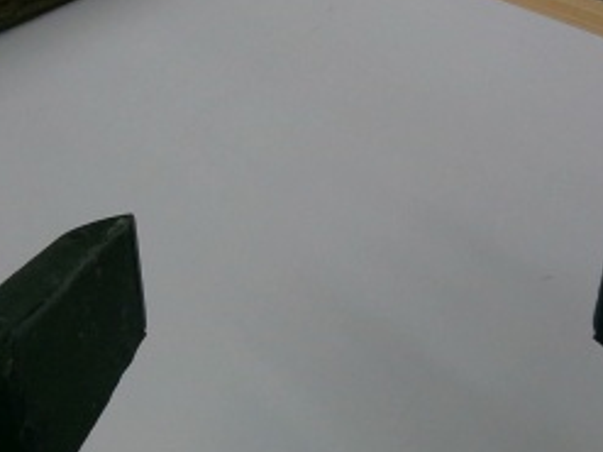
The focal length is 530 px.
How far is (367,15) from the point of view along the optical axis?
0.394 meters

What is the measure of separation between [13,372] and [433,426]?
0.575ft

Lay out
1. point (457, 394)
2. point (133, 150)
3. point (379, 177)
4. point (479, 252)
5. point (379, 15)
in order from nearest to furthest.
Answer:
point (457, 394), point (479, 252), point (379, 177), point (133, 150), point (379, 15)

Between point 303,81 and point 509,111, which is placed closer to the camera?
point 509,111

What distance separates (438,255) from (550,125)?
12.5 centimetres

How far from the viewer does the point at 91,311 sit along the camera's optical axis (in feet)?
0.257

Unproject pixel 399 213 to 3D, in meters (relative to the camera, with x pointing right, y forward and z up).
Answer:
(0.050, 0.272, 0.006)

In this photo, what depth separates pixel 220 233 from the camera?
0.267 m

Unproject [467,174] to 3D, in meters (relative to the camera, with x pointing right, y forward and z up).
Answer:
(0.091, 0.288, 0.028)

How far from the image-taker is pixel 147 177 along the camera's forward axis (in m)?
0.294

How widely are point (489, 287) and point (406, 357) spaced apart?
0.178 ft

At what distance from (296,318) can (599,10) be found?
1.263ft

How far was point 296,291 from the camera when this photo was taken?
245 mm

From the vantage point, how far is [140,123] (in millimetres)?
323

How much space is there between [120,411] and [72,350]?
0.508ft

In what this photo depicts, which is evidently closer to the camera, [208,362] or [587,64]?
[208,362]

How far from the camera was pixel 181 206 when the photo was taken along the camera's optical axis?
11.02 inches

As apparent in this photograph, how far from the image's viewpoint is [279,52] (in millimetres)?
366

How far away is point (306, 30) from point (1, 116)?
0.211 m

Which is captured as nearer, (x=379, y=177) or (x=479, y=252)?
(x=479, y=252)

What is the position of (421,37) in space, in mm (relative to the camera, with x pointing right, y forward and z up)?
(86, 373, 135)

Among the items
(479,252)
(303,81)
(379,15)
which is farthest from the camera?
(379,15)

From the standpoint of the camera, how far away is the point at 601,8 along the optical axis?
0.428 meters
